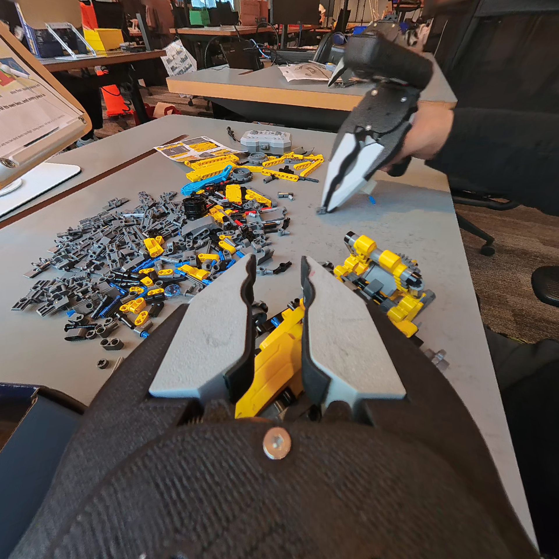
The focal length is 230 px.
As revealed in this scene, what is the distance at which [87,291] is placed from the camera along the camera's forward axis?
9.19 inches

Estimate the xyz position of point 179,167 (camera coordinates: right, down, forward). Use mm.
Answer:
(-195, -218, 456)

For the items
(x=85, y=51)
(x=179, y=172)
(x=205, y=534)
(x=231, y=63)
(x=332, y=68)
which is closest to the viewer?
(x=205, y=534)

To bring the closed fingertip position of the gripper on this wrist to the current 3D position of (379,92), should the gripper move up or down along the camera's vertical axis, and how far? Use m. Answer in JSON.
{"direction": "up", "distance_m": 0.217}

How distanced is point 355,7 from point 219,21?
8.156 feet

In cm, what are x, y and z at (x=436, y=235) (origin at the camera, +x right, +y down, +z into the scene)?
(20.9, -5.8, 31.2)

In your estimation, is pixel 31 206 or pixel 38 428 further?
pixel 31 206

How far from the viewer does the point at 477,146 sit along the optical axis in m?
0.293

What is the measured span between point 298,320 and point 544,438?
256 millimetres

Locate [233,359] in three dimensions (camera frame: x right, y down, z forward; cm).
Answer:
(-1.4, 2.4, 7.2)

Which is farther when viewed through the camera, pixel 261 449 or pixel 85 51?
pixel 85 51

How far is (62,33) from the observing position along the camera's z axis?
4.338 feet

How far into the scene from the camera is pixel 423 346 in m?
0.205

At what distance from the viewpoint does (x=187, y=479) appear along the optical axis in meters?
0.045

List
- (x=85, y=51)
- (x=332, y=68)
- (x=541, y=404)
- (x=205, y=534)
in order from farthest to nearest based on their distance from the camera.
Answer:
1. (x=85, y=51)
2. (x=332, y=68)
3. (x=541, y=404)
4. (x=205, y=534)

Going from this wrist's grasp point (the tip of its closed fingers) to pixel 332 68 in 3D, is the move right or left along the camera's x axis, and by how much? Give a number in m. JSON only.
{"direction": "right", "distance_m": 0.144}

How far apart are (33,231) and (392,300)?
439mm

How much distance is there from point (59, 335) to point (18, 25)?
2.236 metres

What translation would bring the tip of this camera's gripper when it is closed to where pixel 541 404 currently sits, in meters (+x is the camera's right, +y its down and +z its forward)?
(0.255, 0.137, 0.076)

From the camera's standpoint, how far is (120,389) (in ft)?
0.209

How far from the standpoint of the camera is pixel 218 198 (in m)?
0.367

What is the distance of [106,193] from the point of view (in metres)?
0.381

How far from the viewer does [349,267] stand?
17.5 cm

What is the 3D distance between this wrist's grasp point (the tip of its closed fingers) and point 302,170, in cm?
35.9

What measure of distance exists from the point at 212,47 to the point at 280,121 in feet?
10.020

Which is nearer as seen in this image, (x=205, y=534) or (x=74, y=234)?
(x=205, y=534)

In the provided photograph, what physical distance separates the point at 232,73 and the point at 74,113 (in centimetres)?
53.4
